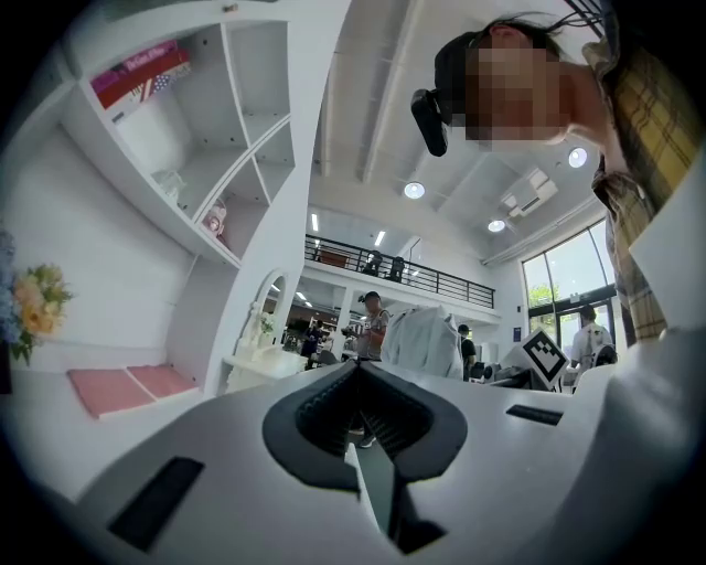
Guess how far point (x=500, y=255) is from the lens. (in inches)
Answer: Looks like 185.1 in.
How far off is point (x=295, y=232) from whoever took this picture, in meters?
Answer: The depth is 1.768 m.
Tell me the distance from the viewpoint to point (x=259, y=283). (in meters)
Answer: It's roughly 1.241 m from the lens.
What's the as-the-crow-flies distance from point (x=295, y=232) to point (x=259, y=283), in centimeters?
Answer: Looks like 78.1 cm.
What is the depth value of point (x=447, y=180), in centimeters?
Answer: I'd say 416.8 cm.
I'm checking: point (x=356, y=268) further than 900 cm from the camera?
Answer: nope
